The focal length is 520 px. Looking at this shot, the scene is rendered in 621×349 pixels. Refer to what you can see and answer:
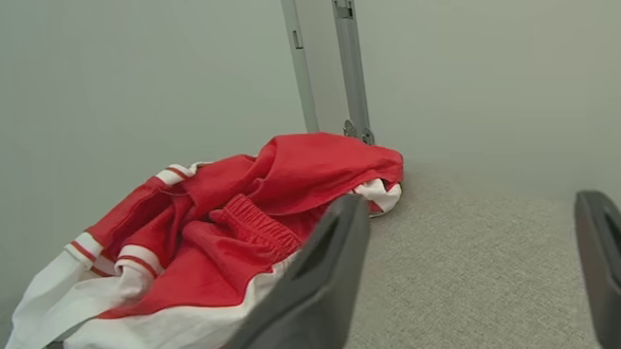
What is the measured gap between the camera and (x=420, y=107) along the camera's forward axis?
0.876 m

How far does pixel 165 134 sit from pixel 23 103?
177mm

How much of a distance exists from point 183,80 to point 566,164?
579 mm

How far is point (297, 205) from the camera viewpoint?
0.427m

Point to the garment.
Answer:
(198, 252)

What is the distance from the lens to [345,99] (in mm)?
1021

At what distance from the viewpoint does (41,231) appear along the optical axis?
2.614 feet

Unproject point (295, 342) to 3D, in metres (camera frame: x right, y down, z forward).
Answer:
(-0.002, 0.025, 0.081)

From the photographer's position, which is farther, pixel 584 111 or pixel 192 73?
pixel 192 73

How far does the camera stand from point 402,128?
0.934m

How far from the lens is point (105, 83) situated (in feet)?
2.612

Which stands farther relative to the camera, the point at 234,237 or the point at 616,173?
the point at 616,173

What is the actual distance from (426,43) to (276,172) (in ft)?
1.606

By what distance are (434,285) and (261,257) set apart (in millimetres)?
114

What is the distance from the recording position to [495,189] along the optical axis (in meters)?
0.476

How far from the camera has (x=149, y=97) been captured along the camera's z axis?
32.81 inches

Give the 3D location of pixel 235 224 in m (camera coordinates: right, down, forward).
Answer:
(-0.047, 0.034, 0.375)

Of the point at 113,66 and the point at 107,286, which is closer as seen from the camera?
the point at 107,286
